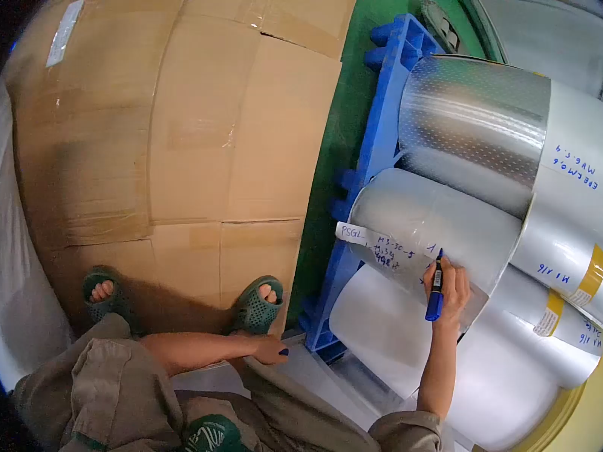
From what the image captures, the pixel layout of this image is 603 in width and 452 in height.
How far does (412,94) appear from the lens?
44.1 centimetres

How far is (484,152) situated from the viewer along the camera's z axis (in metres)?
0.33

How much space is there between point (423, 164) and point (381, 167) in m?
0.11

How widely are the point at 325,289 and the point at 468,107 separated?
1.950 feet

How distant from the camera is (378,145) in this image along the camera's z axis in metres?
0.50

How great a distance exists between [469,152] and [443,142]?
2.67 inches

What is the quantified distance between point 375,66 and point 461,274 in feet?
1.91

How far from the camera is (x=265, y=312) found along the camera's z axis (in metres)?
0.47

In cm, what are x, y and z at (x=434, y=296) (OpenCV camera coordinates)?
(19.4, 10.5, 29.1)

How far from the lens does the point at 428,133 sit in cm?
44.2

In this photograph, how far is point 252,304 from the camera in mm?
457

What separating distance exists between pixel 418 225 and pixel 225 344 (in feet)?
1.31

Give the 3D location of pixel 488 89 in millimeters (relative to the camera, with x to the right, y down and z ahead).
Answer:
(365, -280, 290)

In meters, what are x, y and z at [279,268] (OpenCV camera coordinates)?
(-0.047, 0.090, 0.490)

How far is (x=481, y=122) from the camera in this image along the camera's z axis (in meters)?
0.32

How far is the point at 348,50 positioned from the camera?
49.5cm

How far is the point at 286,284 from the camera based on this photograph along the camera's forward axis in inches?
20.70
